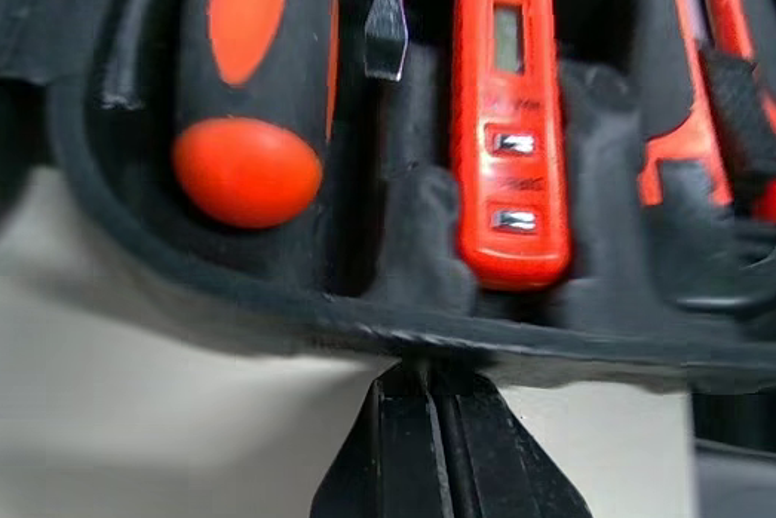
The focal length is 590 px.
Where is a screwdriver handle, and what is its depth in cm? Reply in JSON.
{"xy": [254, 125], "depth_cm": 8.6}
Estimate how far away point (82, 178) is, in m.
0.076
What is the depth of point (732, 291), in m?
0.109
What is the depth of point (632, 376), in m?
0.096
